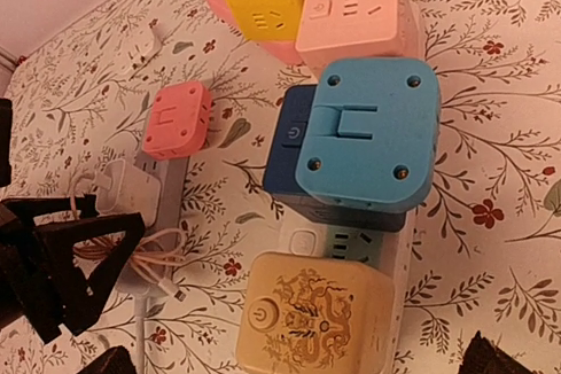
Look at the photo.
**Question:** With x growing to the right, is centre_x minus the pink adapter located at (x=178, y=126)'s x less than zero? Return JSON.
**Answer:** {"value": "no"}

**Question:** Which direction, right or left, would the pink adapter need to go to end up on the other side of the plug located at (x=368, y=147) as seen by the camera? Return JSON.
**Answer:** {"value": "right"}

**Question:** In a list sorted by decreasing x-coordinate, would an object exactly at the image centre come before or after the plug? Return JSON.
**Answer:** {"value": "after"}

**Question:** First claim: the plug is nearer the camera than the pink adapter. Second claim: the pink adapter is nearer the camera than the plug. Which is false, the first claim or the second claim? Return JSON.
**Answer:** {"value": "the second claim"}

